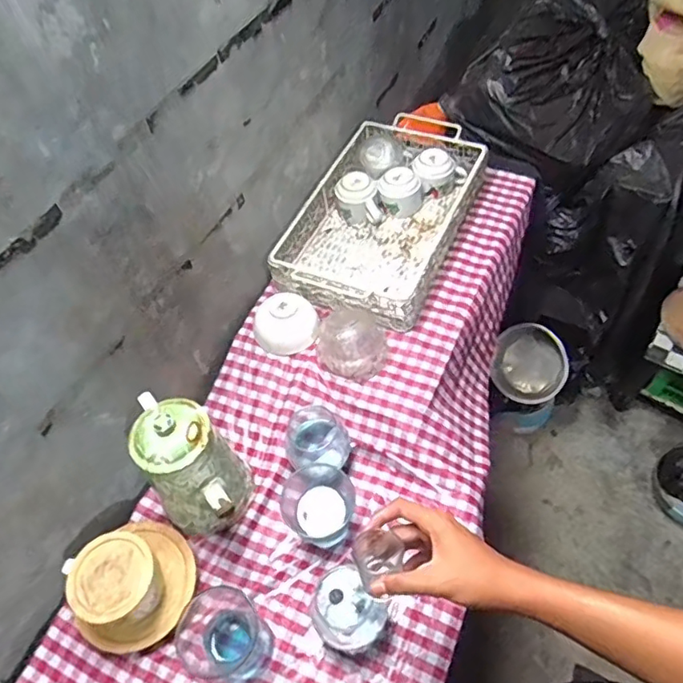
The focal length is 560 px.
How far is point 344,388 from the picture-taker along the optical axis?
0.888 metres

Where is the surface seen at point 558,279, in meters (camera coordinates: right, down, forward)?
(0.517, -0.148, 1.345)

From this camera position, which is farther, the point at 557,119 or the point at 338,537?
the point at 557,119

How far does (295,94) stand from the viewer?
0.918 meters

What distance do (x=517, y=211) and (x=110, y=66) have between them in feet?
2.495

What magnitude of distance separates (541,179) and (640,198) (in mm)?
192

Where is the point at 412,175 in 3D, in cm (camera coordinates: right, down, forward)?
(13.3, -31.2, 105.8)

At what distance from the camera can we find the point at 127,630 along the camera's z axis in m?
0.705

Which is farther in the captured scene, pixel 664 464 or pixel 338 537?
pixel 664 464

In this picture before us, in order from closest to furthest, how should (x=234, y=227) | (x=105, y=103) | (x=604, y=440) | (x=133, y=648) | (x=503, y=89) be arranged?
(x=105, y=103)
(x=133, y=648)
(x=234, y=227)
(x=503, y=89)
(x=604, y=440)

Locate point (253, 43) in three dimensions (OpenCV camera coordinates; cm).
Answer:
(-12.0, -40.8, 77.3)

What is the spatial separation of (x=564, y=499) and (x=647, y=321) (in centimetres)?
53.5

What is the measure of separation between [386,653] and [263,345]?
0.483 m

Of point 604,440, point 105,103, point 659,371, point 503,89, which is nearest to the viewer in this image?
point 105,103

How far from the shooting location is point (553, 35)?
42.47 inches

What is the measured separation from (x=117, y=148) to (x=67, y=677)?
64.8cm

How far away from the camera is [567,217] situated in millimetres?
1190

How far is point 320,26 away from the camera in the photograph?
92.4 cm

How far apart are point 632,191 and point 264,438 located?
0.853 meters

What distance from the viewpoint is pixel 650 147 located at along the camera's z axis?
1133 mm

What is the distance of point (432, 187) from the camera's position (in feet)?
3.510

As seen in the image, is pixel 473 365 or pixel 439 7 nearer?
pixel 473 365

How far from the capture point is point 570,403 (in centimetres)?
159.0
